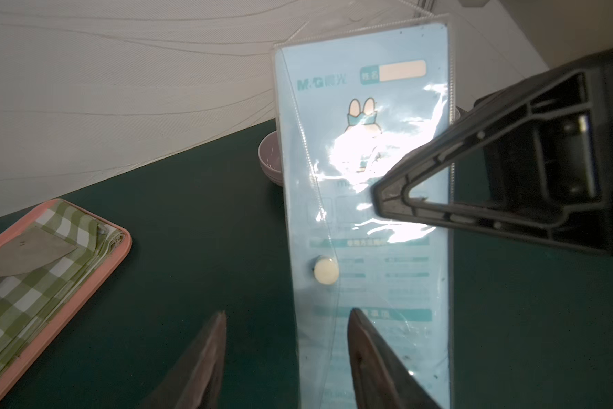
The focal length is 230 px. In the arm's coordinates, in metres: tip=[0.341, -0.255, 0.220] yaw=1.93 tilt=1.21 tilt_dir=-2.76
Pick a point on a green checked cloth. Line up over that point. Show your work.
Green checked cloth: pixel (28, 297)
Going straight down, the gripper lands at: (296, 384)
Error right in the image ≈ -0.358 m
Error up in the image ≈ 0.088 m
Image right, in the arm's axes = (cos(yaw), sin(yaw)) = (cos(1.93), sin(1.93)) = (-0.352, 0.936)
Image up, in the arm's axes = (-sin(yaw), cos(yaw)) = (-0.936, -0.352)
Move = error right × image right + error up × image up = -0.358 × (-0.352, 0.936) + 0.088 × (-0.936, -0.352) = (0.044, -0.366) m
New position = tip + move = (0.341, -0.255) + (0.044, -0.366) = (0.385, -0.621) m
Distance to move = √(0.044² + (-0.366)²) = 0.369 m
Lined up to begin with (within 0.02 m)? 0.369 ≥ 0.02, so no
